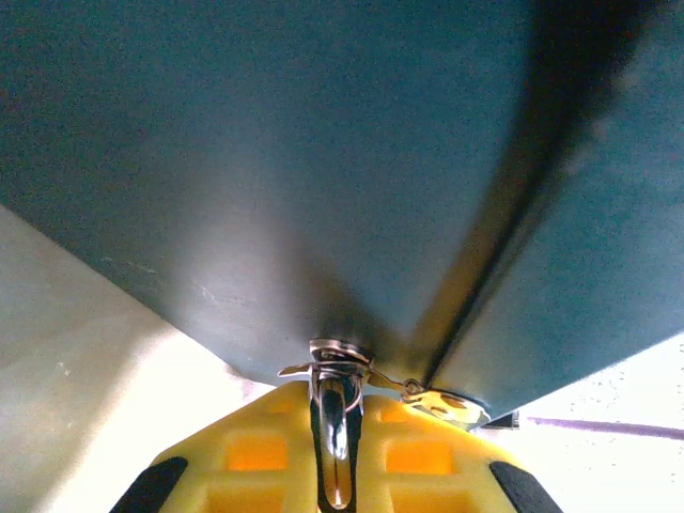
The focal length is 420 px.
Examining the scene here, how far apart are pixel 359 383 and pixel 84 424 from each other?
0.053m

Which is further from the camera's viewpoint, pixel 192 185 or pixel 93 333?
pixel 93 333

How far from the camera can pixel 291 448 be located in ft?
0.226

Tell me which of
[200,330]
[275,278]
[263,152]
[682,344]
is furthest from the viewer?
[682,344]

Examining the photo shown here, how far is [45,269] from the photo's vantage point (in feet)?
0.208

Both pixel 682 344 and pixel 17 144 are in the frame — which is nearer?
pixel 17 144

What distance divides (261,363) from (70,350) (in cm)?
5.7

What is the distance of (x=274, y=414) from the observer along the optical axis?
3.07 inches

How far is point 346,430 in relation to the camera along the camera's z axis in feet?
0.241

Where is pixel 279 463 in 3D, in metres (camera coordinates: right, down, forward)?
(-0.010, 0.035, 0.072)

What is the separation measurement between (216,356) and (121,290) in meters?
0.051

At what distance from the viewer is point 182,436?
11.7cm

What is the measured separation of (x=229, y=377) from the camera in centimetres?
14.0

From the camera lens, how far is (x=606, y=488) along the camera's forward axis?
0.584 meters

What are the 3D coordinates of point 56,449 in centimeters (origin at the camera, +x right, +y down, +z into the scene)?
(-4.9, 3.3, 7.2)

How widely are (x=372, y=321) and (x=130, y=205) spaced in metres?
0.040

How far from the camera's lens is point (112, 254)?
0.069 meters

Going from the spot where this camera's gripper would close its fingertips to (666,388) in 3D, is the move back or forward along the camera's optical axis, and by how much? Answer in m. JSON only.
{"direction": "forward", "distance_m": 0.507}

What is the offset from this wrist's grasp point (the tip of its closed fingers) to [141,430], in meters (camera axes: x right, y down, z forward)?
(-0.046, 0.005, 0.003)

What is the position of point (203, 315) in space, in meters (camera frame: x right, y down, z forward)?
(-0.028, 0.012, 0.090)

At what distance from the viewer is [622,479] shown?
0.583 meters

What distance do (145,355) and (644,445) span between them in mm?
733

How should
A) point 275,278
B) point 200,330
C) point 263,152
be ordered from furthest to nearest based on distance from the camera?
point 200,330 > point 275,278 > point 263,152

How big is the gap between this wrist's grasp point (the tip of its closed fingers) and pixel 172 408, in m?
0.046

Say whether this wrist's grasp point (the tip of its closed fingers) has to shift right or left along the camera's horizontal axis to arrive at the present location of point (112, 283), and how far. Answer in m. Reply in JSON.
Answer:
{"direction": "left", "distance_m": 0.043}

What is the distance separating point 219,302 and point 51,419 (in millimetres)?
34

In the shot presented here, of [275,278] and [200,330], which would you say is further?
[200,330]
